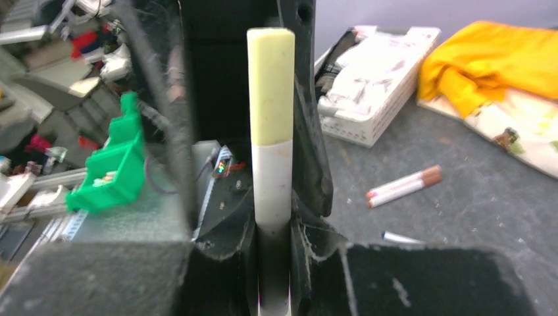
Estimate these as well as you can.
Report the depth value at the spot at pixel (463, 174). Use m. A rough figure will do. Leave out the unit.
0.44
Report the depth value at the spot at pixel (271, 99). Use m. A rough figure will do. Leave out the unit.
0.08
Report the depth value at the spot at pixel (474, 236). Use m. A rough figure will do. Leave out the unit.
0.38
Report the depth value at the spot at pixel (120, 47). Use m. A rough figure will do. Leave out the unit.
1.30
